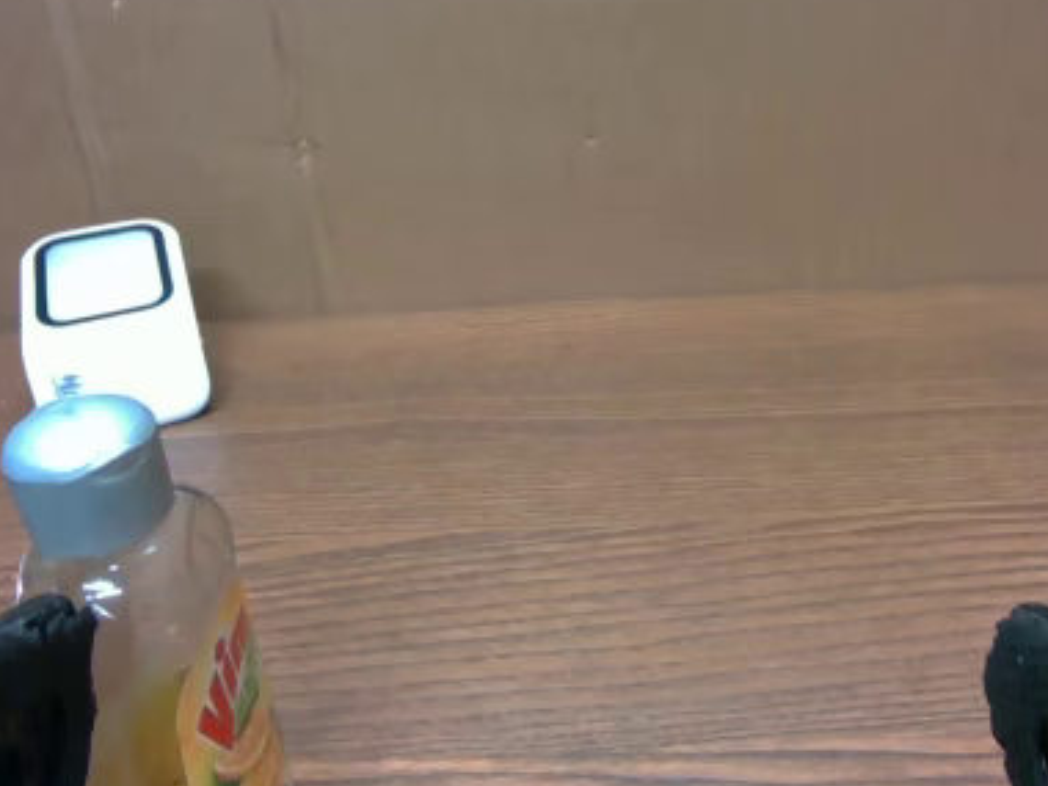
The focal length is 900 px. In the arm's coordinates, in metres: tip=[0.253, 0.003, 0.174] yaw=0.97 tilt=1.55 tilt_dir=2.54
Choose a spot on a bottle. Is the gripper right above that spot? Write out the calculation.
Bottle: at (133, 539)
Spot straight below the gripper: below the picture
Gap right in the picture: about -0.094 m
Gap up in the picture: about 0.080 m
Picture right, in the arm's axes = (cos(yaw), sin(yaw)) = (cos(0.97), sin(0.97)) = (0.565, 0.825)
Picture up, in the arm's axes = (-sin(yaw), cos(yaw)) = (-0.825, 0.565)
Move = gap right * picture right + gap up * picture up = -0.094 * (0.565, 0.825) + 0.080 * (-0.825, 0.565) = (-0.119, -0.032) m
New position = tip + move = (0.253, 0.003) + (-0.119, -0.032) = (0.134, -0.029) m
Length of the move = sqrt((-0.119)^2 + (-0.032)^2) = 0.123 m
Lined up (within 0.02 m)? 0.123 >= 0.02, so no
